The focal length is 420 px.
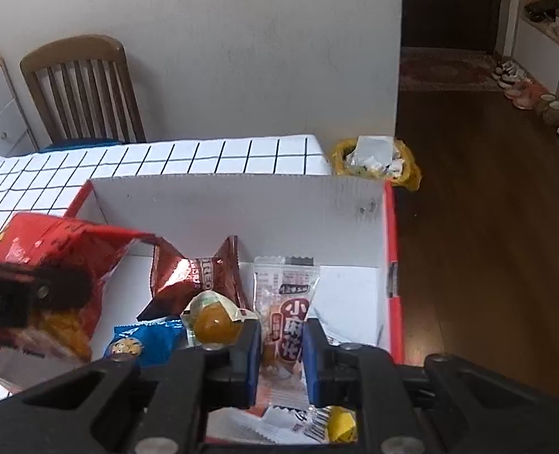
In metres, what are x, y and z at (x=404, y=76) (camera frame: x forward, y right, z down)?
(2.337, 0.756, -0.914)

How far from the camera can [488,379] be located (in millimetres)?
77

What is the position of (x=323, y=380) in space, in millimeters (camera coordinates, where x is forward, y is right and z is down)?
(93, 10, 36)

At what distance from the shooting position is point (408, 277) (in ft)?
4.278

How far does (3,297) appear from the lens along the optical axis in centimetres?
12.0

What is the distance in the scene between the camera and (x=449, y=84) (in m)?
2.252

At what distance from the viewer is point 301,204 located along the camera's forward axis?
35.7 cm

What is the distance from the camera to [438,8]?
2.392 m

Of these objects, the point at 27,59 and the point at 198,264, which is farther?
the point at 27,59

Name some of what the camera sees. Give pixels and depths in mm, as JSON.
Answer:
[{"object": "wooden chair", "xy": [83, 91], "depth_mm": 1194}, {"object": "yellow-lined waste bin", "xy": [375, 158], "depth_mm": 1235}, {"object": "brown foil packet", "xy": [201, 278], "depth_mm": 338}, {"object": "orange-filled wrapper", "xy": [215, 323], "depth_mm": 320}, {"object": "blue packet", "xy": [145, 343], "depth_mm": 315}, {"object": "box", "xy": [235, 208], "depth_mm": 372}]

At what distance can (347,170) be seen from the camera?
1269 mm

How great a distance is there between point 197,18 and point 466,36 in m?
2.243

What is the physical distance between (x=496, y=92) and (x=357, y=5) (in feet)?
5.314

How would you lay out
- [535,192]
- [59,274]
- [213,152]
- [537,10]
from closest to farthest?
[59,274], [213,152], [535,192], [537,10]

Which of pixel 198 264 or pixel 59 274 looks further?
pixel 198 264

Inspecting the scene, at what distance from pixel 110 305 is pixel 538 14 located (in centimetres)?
286.4

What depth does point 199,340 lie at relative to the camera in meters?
0.328

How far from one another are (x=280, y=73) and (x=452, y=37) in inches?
78.23
